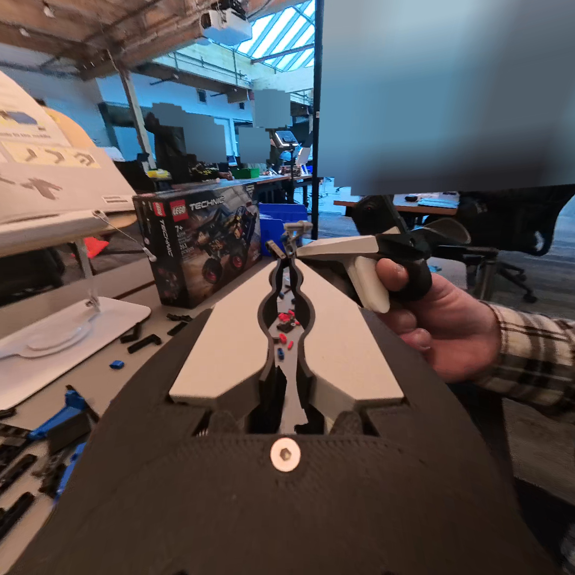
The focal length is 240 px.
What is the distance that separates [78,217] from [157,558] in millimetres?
395

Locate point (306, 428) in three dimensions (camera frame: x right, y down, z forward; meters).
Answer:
(0.019, 0.138, 0.237)

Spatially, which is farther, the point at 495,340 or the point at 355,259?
the point at 495,340

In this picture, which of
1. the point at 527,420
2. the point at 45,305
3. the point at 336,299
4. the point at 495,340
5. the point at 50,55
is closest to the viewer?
the point at 336,299

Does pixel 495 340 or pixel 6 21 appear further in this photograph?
pixel 6 21

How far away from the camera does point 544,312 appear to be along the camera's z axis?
5.163 feet

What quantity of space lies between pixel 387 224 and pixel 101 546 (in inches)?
11.31

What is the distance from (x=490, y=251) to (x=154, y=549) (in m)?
0.619

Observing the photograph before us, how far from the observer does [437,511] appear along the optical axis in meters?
0.042

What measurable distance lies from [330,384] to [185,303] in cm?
41.4

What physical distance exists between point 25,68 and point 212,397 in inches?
327.67

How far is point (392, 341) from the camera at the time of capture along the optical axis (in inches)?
3.17

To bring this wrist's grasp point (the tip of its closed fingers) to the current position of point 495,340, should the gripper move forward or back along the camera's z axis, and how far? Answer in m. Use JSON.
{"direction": "forward", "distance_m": 0.051}

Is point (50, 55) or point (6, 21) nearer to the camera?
point (6, 21)

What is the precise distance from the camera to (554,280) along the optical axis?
1950mm

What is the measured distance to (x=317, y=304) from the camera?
0.097 m

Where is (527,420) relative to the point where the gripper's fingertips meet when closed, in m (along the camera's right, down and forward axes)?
(0.948, 0.539, 0.800)

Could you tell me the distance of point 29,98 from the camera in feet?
1.230

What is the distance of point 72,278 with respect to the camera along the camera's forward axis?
2289mm

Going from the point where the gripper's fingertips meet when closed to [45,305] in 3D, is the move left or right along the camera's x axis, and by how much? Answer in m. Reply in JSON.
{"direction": "left", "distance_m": 0.466}

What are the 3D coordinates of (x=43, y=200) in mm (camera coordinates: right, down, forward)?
(-305, -108, 301)

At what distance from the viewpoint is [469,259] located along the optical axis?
21.60 inches

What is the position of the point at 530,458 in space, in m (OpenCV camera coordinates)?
(0.842, 0.591, 0.836)

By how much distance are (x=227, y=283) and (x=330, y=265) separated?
1.184ft

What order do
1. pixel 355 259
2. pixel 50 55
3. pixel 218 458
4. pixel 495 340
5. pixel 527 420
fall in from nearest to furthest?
pixel 218 458, pixel 355 259, pixel 495 340, pixel 527 420, pixel 50 55

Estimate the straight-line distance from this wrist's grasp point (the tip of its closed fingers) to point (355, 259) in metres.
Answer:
0.052

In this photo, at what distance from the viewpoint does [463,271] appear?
1.752 feet
